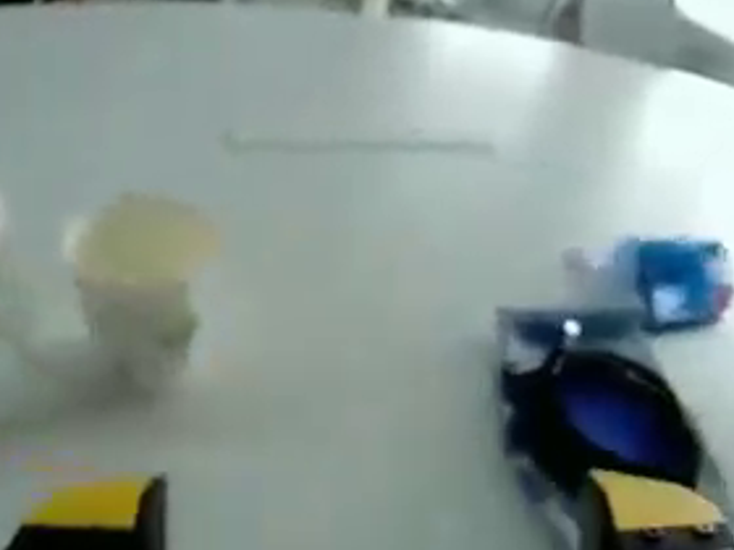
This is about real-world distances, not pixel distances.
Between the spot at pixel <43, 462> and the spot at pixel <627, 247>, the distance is 15.8 inches.
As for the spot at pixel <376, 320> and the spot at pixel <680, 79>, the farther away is the spot at pixel <680, 79>.
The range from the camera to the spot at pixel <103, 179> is 15.8 inches.
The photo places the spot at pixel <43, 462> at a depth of 8.5 inches.
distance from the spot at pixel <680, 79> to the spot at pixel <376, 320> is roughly 58.3 inches
